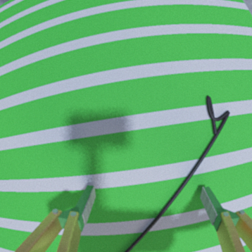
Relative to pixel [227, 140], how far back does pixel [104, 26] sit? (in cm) 3.1 cm
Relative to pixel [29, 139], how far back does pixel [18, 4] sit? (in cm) 4.0 cm
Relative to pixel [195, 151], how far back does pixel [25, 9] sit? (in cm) 5.4 cm
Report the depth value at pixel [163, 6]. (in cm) 18.2 cm
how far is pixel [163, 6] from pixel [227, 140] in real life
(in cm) 18.0 cm
